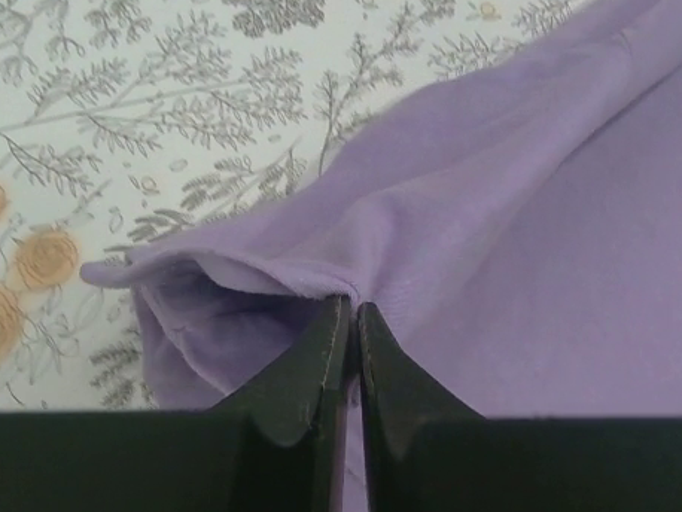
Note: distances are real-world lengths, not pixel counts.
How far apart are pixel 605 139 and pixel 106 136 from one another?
0.249 m

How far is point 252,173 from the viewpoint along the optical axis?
0.280 m

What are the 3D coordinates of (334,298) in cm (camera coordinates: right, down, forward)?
(-0.2, 1.1, 15.0)

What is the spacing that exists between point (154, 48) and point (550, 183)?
20.8 cm

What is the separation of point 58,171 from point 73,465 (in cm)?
27.3

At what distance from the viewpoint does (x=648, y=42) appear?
11.22 inches

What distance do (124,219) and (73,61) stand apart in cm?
8.4

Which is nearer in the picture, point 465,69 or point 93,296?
point 93,296

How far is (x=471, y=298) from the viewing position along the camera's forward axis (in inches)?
10.91

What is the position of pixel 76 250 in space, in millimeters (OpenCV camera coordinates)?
(-121, -2, 269)

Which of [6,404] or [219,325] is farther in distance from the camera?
[6,404]

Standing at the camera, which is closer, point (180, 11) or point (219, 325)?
point (219, 325)

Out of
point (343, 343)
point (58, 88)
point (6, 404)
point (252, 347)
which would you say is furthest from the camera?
point (58, 88)

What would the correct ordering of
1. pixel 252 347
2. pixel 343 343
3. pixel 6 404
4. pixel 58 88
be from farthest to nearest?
1. pixel 58 88
2. pixel 6 404
3. pixel 252 347
4. pixel 343 343

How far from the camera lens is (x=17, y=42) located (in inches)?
11.15

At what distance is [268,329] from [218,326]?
0.018 metres

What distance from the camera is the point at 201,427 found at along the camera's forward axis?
3.4 centimetres

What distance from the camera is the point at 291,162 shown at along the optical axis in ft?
0.927

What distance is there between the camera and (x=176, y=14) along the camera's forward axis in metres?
0.291

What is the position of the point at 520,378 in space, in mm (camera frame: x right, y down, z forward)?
(84, 57, 272)

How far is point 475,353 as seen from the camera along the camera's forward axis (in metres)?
0.273

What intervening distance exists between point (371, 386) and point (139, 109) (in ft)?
0.771

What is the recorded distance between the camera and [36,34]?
28.4 cm
